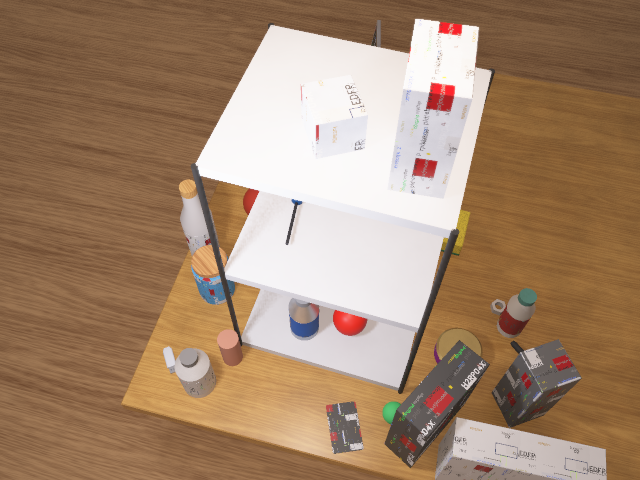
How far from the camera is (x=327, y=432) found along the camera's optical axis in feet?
3.534

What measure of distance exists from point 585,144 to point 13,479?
1788 mm

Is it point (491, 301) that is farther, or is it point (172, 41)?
point (172, 41)

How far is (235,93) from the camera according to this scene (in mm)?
791

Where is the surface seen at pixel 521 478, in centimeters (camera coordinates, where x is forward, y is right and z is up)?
(91.7, 30.0, -35.5)

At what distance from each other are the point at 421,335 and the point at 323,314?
317 mm

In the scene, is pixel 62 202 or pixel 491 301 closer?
pixel 491 301

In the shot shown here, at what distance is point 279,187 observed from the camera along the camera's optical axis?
0.709 m

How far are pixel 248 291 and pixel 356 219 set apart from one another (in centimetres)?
33.7

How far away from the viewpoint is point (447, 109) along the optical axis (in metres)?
0.587

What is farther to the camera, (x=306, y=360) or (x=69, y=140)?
(x=69, y=140)

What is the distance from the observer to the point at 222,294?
1179 mm

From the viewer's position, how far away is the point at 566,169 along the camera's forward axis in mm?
1402

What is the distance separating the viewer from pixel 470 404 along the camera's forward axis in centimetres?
110.6

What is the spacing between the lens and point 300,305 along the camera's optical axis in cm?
106.1

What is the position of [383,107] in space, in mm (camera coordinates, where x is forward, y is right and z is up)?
(778, 80, 168)

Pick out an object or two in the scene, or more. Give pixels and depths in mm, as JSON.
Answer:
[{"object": "box", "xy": [535, 383], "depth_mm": 938}, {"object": "jar", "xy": [210, 275], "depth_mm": 1115}]

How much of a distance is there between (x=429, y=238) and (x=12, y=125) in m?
2.148
